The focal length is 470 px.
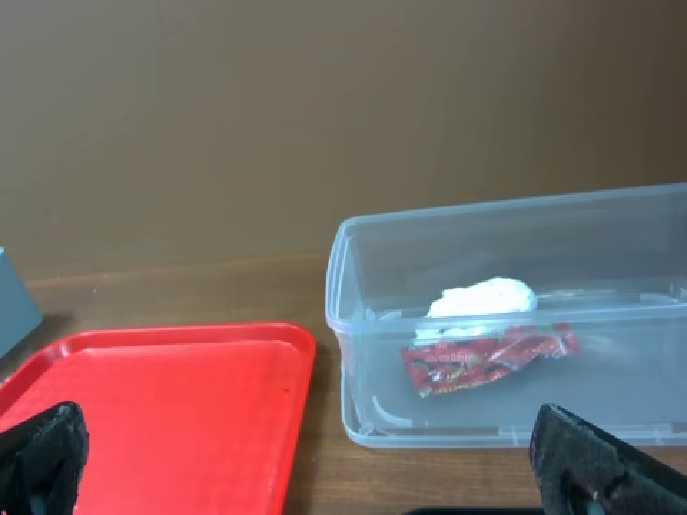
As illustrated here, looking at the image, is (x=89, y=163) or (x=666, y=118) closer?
(x=666, y=118)

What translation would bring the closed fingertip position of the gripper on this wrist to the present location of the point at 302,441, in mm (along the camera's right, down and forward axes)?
(-23, 101, 245)

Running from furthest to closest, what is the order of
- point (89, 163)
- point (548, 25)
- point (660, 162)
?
1. point (89, 163)
2. point (660, 162)
3. point (548, 25)

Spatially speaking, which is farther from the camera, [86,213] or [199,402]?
[86,213]

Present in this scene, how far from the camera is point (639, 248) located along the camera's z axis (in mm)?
436

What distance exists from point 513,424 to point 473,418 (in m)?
0.026

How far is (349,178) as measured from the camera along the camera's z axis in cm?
58.6

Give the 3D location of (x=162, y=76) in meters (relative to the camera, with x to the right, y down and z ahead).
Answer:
(-0.218, -0.218, 0.541)

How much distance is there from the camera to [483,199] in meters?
0.587

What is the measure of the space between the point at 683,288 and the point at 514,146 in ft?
0.732

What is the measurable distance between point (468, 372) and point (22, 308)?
50.7cm

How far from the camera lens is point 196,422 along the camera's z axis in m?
0.364

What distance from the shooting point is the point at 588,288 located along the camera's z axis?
1.498 feet

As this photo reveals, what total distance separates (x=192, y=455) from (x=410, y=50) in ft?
1.491

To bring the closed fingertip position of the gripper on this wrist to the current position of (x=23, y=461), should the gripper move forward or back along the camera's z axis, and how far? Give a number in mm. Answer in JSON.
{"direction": "back", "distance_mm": 24}

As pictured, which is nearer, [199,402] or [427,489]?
[427,489]

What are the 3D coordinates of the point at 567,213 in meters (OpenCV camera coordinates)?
(0.197, -0.039, 0.424)

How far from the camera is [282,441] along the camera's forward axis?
0.337 metres

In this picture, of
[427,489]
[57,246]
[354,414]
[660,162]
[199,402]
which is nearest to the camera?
[427,489]

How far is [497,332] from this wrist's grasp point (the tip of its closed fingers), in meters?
0.204

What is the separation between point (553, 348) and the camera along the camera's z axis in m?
0.286

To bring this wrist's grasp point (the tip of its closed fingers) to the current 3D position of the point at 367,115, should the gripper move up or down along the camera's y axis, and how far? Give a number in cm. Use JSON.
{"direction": "up", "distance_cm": 20.2}

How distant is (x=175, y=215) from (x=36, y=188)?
20.4 cm

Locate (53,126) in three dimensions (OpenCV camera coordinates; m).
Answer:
(-0.380, -0.172, 0.577)

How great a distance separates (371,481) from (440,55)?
17.09 inches

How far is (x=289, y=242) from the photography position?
24.95 inches

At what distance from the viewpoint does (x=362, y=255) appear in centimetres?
45.3
